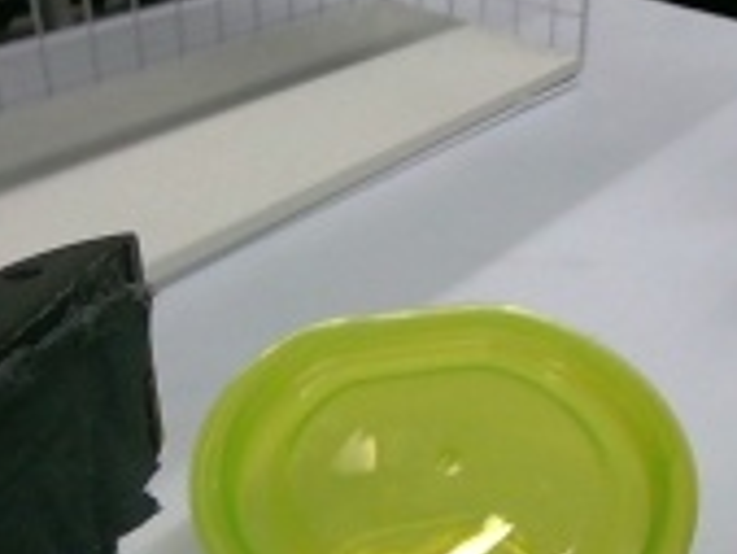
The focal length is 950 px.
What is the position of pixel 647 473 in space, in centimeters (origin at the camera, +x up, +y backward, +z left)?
(-4.2, -19.5, -5.9)

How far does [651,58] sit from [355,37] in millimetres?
178

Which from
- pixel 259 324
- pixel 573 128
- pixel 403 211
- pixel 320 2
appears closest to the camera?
pixel 259 324

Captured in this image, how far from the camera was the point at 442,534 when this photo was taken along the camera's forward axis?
7.30 inches

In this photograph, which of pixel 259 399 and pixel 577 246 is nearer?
pixel 259 399

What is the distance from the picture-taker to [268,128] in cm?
44.6

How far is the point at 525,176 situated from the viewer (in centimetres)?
42.9

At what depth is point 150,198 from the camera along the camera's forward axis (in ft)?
1.296

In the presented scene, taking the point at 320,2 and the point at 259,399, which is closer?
the point at 259,399

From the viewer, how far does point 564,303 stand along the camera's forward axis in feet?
1.141

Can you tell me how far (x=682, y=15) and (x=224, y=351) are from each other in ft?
1.432

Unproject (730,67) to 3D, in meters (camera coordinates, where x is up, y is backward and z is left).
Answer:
(0.126, -0.538, -0.217)

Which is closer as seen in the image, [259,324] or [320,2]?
[259,324]

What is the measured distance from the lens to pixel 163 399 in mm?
312

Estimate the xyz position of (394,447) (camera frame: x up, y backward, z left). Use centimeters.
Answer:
(-3.6, -20.5, -0.6)

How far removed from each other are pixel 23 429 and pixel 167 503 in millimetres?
208

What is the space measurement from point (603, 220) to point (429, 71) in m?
0.151

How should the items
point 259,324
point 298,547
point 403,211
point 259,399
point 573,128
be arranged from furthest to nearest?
point 573,128, point 403,211, point 259,324, point 259,399, point 298,547

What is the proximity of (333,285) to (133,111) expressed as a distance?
0.160 m

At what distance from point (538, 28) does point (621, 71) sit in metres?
0.067

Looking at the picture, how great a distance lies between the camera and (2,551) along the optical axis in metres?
0.075

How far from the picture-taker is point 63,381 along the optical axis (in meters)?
0.081

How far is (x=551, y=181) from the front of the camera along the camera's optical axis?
42.6 cm
